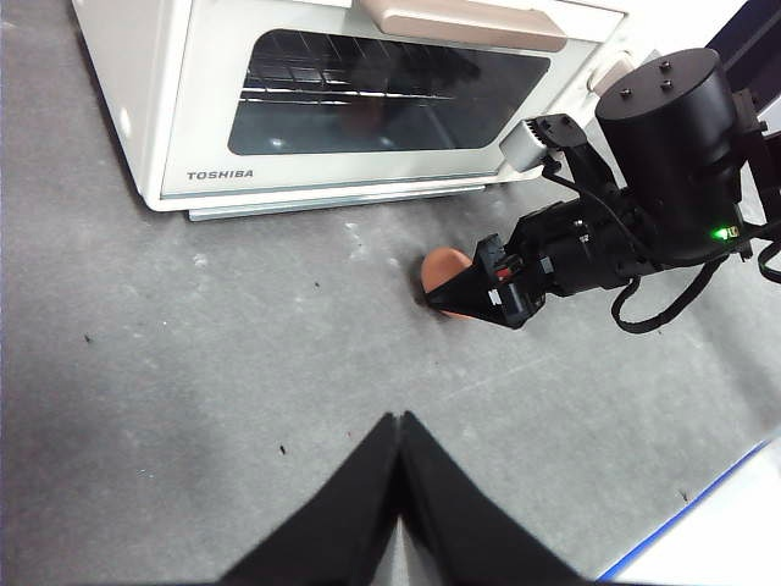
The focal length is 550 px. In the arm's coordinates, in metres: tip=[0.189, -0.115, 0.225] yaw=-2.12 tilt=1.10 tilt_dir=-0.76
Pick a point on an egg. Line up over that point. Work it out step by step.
Egg: at (444, 267)
Spot straight below the gripper: below the picture
Gap right in the picture ≈ 0.106 m
Gap up in the picture ≈ 0.233 m
Picture right, in the arm's axes = (cos(yaw), sin(yaw)) = (cos(-2.12), sin(-2.12)) = (-0.522, -0.853)
Picture up, in the arm's axes = (-sin(yaw), cos(yaw)) = (0.853, -0.522)
Move = gap right * picture right + gap up * picture up = 0.106 * (-0.522, -0.853) + 0.233 * (0.853, -0.522) = (0.143, -0.212) m
New position = tip + move = (0.189, -0.115) + (0.143, -0.212) = (0.332, -0.327) m
Length of the move = sqrt(0.143^2 + (-0.212)^2) = 0.256 m
Lined up before moving (within 0.02 m)? 0.256 >= 0.02, so no
